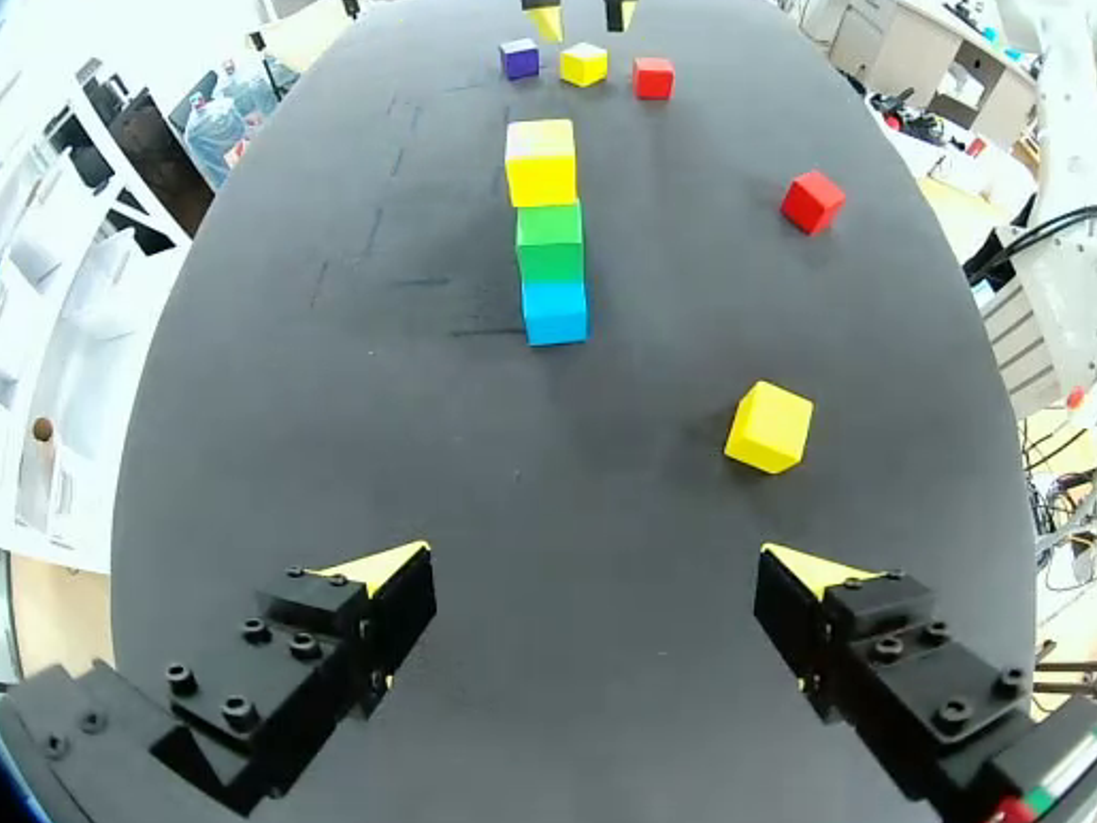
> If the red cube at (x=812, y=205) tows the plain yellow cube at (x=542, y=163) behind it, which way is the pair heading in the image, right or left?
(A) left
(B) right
(B)
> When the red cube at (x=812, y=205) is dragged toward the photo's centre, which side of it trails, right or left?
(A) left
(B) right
(B)
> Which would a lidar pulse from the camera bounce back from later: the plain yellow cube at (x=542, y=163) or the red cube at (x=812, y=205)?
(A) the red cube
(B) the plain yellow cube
(A)
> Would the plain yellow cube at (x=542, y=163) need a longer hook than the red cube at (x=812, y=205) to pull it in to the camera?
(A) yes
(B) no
(B)
